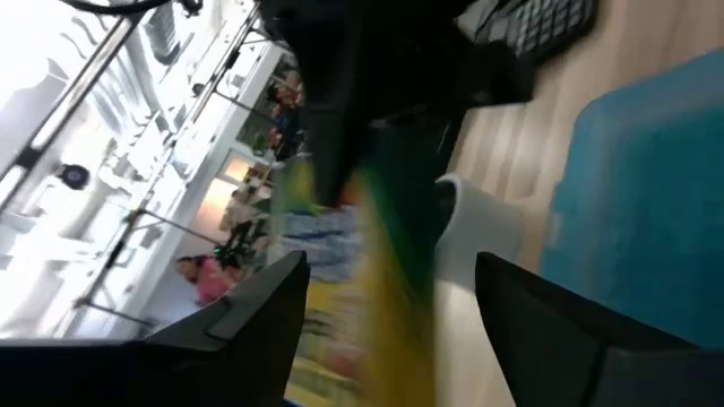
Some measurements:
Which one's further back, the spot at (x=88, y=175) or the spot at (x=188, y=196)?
The spot at (x=188, y=196).
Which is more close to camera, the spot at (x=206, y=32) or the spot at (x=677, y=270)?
The spot at (x=677, y=270).
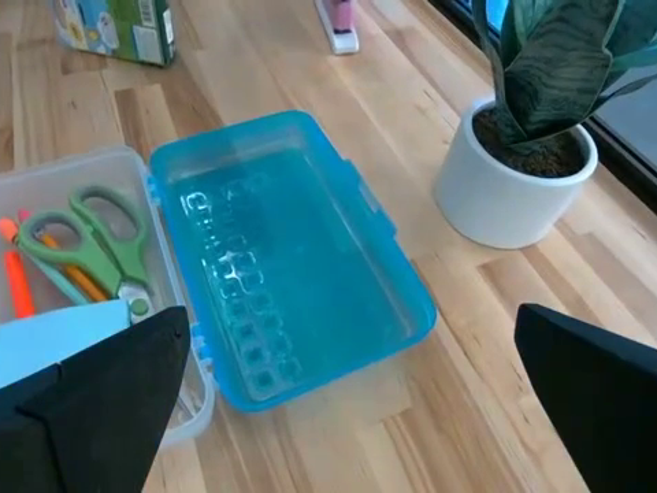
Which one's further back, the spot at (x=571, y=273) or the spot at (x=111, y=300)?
The spot at (x=571, y=273).
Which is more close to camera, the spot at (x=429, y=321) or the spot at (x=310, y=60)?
The spot at (x=429, y=321).
